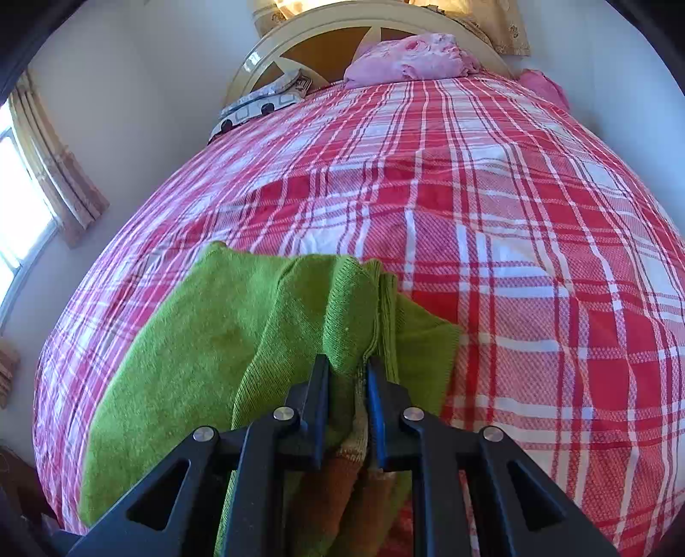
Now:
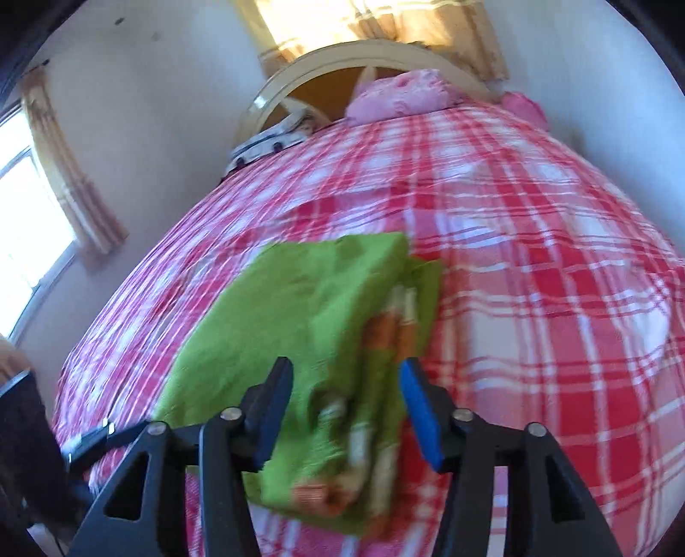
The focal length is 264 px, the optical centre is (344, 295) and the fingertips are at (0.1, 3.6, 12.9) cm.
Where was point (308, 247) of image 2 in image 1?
[255, 265]
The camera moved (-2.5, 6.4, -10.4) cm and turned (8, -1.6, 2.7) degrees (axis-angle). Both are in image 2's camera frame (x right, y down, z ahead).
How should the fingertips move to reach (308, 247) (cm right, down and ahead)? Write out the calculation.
Match in image 1: (255, 265)
Lens distortion: small
With the camera's turn undone = (255, 265) rotated by (-8, 1.6, -2.7) degrees = (263, 306)
Parallax in y = 306 - 247 = 59 px
Pixels from centre = 306 - 295 = 11 px
Depth = (focal length * move down - pixels from centre * move ahead) / parallax = (264 * 6.4 - 11 * (-10.4)) / 59 = (1689.6 - (-114.4)) / 59 = 1804 / 59 = 30.6 cm
Right of the camera = (x - centre x) * depth / focal length = (308 - 344) * 30.6 / 264 = -4.2 cm
Down from the camera = (y - centre y) * depth / focal length = (247 - 295) * 30.6 / 264 = -5.6 cm
Offset = (right, down, depth) - fingertips = (-4.2, -5.6, 30.6) - (0.1, 3.6, 12.9) = (-4.3, -9.2, 17.7) cm
Is that point where the fingertips would close? no
